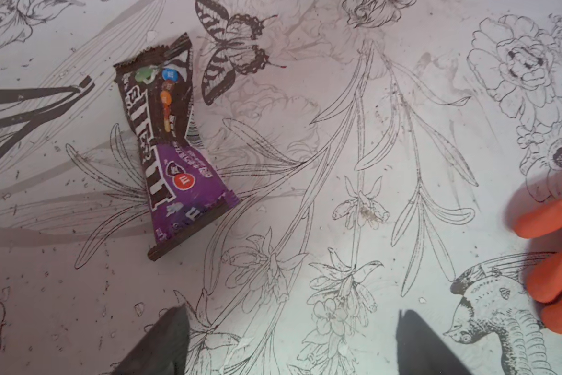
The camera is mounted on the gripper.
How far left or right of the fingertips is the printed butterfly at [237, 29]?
left by 4.4 cm
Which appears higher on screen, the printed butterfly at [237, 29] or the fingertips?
the printed butterfly at [237, 29]
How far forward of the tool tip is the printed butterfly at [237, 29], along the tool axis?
20.2 cm
